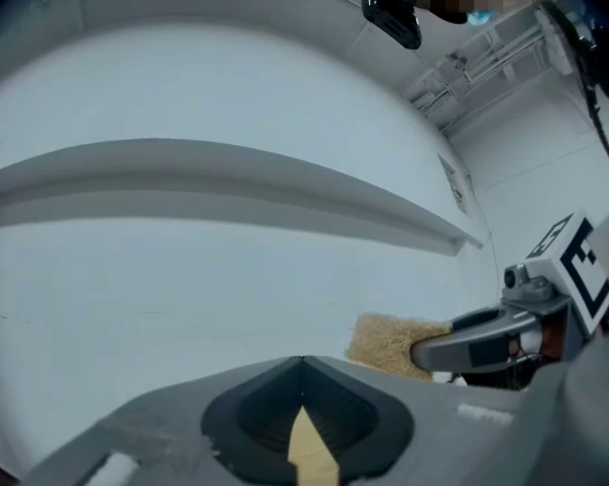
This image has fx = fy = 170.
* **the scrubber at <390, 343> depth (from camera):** 13 cm
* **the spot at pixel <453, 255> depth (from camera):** 120 cm
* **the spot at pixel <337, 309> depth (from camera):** 59 cm
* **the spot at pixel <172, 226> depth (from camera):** 43 cm
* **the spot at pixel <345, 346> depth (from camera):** 56 cm
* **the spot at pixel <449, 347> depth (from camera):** 10 cm
